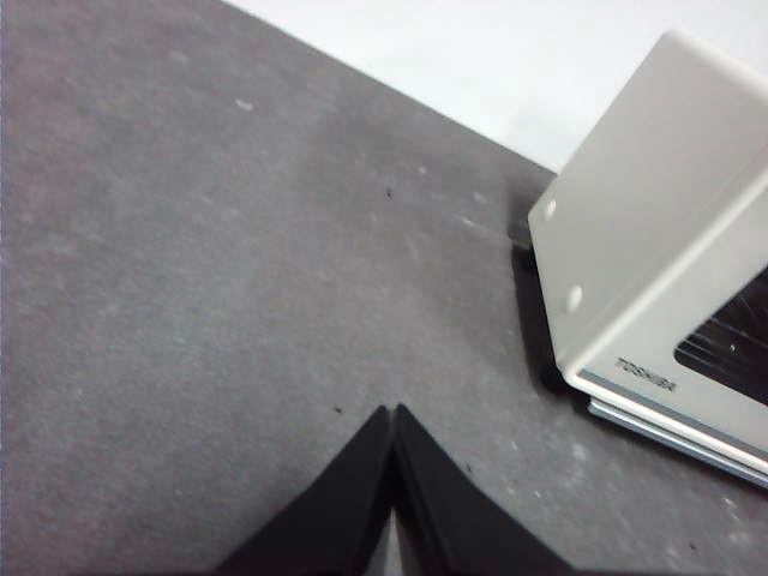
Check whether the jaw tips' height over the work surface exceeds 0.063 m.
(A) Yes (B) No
A
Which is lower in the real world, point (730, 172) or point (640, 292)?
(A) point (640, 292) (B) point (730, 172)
A
